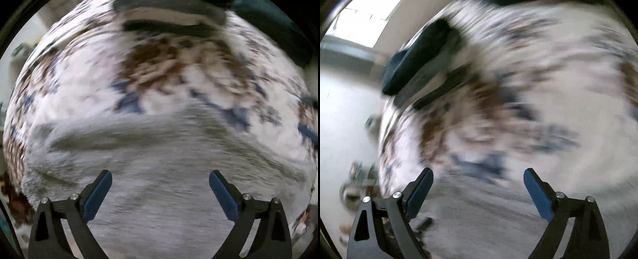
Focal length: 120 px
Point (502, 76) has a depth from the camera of 16 centimeters.
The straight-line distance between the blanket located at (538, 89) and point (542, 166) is 9 centimeters.
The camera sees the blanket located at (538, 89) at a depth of 12 centimeters.
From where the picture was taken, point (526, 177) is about 9 centimeters away.
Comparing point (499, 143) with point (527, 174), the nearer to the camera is point (527, 174).
